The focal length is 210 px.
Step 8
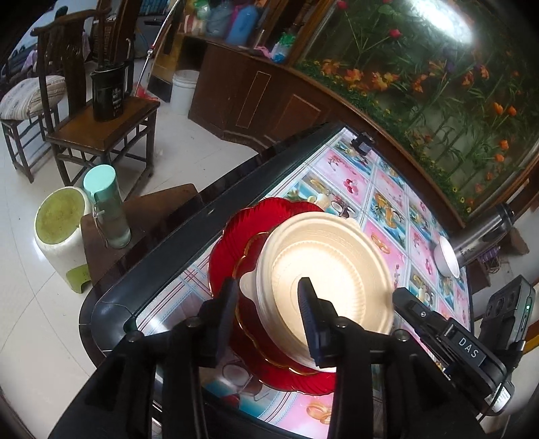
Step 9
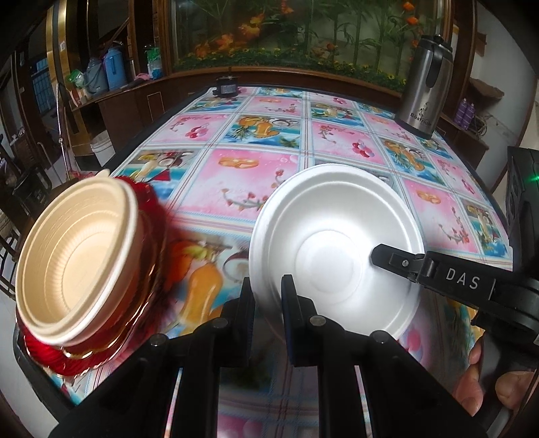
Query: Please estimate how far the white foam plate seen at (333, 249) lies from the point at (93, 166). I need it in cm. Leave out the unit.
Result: 223.6
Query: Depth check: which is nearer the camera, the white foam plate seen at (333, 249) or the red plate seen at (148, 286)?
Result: red plate
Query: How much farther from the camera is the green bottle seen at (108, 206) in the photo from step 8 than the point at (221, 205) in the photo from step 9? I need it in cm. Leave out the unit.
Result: 6.2
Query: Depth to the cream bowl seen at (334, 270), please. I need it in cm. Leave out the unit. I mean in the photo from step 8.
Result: 20.6
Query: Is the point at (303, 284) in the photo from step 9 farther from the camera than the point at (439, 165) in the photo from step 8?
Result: No.
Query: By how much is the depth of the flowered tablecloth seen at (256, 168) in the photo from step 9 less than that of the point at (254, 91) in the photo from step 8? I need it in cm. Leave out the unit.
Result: 95.1
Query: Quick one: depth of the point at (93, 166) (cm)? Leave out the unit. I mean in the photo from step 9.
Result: 141.8
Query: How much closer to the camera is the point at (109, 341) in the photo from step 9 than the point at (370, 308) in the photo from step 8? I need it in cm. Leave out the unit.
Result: 9.5
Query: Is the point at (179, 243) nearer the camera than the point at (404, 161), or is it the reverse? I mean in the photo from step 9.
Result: point at (179, 243)
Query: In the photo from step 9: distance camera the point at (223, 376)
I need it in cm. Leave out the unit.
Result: 11.2
